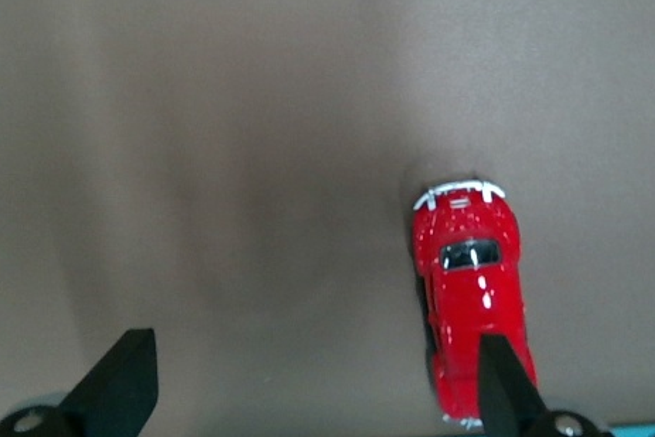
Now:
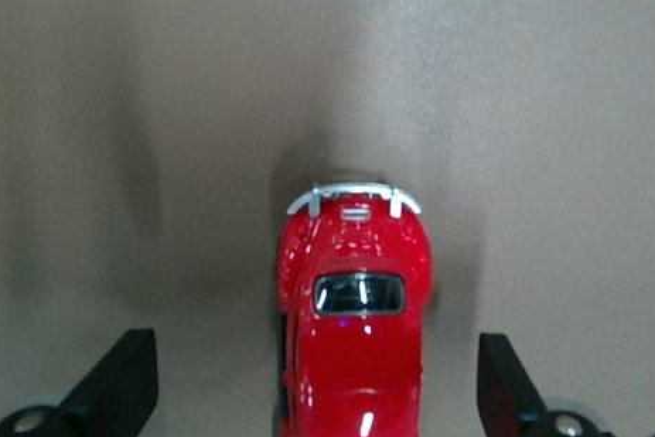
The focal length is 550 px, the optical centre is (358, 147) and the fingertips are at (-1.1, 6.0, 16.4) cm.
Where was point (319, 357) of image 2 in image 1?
[450, 303]
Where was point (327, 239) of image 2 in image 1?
[443, 223]
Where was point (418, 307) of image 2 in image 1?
[512, 262]
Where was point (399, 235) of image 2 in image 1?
[492, 214]
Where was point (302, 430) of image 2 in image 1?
[447, 355]
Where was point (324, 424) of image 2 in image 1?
[461, 350]
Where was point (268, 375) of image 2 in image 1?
[418, 321]
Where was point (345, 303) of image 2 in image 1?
[463, 263]
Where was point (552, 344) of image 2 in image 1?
[627, 281]
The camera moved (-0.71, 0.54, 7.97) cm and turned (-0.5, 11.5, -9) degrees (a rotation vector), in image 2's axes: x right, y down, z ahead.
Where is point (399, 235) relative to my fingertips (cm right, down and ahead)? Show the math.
In image 1: (492, 214)
Lens distortion: small
Without the rotation = (492, 214) rotated by (0.5, -11.5, 9) degrees = (368, 219)
Disparity in x = 368 − 399 = -31 px
Pixels from centre = 368 − 358 = 10 px
Depth = (focal length × move right − pixels from centre × move ahead) / disparity = (550 × (-0.71) − 10 × 7.97) / (-31) = (-390.5 − 79.7) / (-31) = -470.2 / (-31) = 15.2 cm
Right of the camera = (x − centre x) × depth / focal length = (399 − 358) × 15.2 / 550 = 1.1 cm
Down from the camera = (y − centre y) × depth / focal length = (235 − 147) × 15.2 / 550 = 2.4 cm
From the fingertips = (right, down, depth) − fingertips = (1.1, 2.4, 15.2) − (-1.1, 6.0, 16.4) = (2.2, -3.6, -1.2) cm
Between the fingers? no
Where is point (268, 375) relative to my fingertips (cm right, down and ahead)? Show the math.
In image 1: (418, 321)
Lens distortion: small
Without the rotation = (418, 321) rotated by (0.5, -11.5, 9) degrees = (280, 315)
Disparity in y = 315 − 375 = -60 px
Pixels from centre = 315 − 147 = 168 px
Depth = (focal length × move down − pixels from centre × move ahead) / disparity = (550 × 0.54 − 168 × 7.97) / (-60) = (297 − 1338.96) / (-60) = -1041.96 / (-60) = 17.4 cm
Right of the camera = (x − centre x) × depth / focal length = (268 − 358) × 17.4 / 550 = -2.8 cm
Down from the camera = (y − centre y) × depth / focal length = (375 − 147) × 17.4 / 550 = 7.2 cm
From the fingertips = (right, down, depth) − fingertips = (-2.8, 7.2, 17.4) − (-1.1, 6.0, 16.4) = (-1.7, 1.2, 1.0) cm
Between the fingers? maybe
